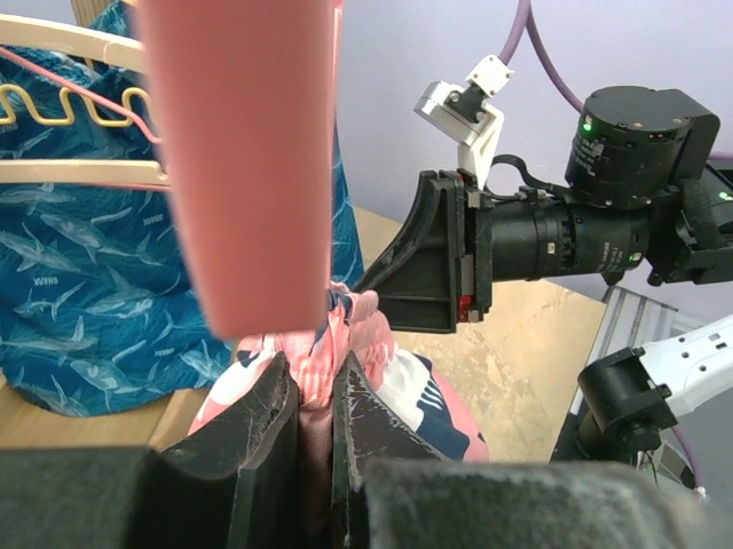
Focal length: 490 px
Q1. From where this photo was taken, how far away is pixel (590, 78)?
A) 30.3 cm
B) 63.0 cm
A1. B

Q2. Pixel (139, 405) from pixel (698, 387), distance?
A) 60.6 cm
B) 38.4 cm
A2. A

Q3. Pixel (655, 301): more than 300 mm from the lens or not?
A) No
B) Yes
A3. B

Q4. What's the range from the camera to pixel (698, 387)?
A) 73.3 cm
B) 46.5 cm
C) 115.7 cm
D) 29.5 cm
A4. B

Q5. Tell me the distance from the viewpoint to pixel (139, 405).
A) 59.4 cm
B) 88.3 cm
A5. A

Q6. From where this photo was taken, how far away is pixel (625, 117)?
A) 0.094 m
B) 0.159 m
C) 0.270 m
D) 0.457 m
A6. C

